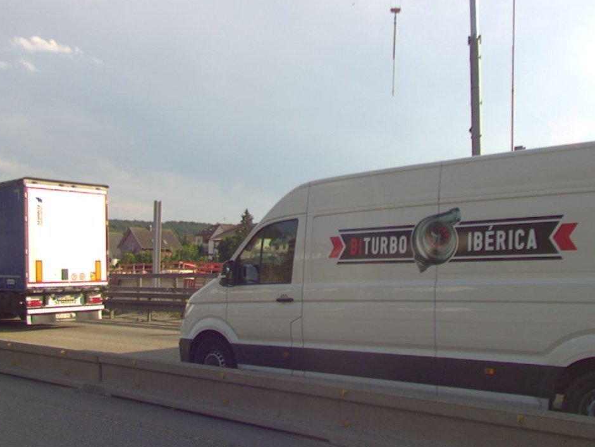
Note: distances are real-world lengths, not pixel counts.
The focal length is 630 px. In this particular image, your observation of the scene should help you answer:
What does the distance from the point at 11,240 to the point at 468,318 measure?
14.3 metres

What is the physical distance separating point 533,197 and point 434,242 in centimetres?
97

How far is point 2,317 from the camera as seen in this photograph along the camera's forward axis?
684 inches

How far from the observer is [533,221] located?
5.44 m

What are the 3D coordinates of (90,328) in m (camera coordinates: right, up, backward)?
(-5.99, -2.95, -17.79)

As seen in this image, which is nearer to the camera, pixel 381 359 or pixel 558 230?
pixel 558 230

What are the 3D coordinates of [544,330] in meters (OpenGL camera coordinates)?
(2.02, -0.86, -5.23)

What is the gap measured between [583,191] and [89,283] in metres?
14.5

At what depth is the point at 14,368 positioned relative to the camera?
908 centimetres

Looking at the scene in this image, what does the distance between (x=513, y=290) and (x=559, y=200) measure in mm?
809

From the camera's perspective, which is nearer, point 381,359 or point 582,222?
point 582,222

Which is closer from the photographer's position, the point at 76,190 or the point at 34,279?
the point at 34,279

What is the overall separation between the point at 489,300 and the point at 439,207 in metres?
0.96

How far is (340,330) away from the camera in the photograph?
6497mm

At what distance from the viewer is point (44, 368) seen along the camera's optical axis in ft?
28.0

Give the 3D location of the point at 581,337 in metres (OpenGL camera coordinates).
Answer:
(2.24, -0.88, -5.08)

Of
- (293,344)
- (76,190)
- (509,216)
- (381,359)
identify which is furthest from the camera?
(76,190)

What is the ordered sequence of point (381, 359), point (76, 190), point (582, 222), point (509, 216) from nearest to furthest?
point (582, 222) < point (509, 216) < point (381, 359) < point (76, 190)

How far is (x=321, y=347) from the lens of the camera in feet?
21.8

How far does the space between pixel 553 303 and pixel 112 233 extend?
14701 millimetres

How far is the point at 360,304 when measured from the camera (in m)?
6.38

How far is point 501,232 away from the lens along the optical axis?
5582 mm

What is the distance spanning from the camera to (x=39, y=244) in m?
16.0
